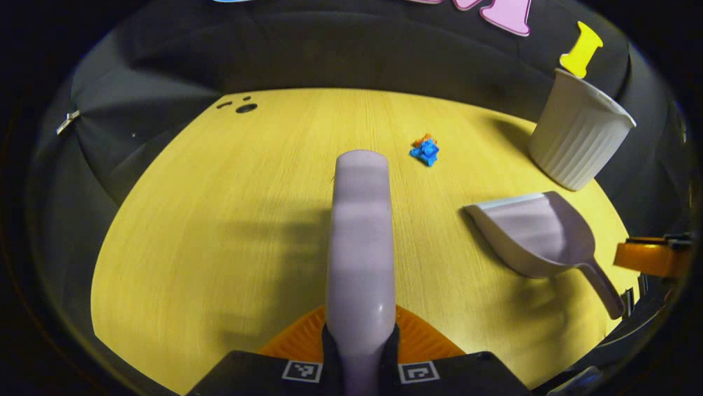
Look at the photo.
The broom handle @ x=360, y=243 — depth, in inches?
Estimated at 4.5 inches.
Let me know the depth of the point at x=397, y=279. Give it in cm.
Estimated at 20.5 centimeters.
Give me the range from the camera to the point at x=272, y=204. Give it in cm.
The depth is 26.0 centimeters.
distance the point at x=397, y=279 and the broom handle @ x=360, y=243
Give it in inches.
Roughly 4.6 inches in a straight line.
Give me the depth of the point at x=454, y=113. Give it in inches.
Its depth is about 19.5 inches.
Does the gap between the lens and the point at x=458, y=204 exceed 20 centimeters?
yes
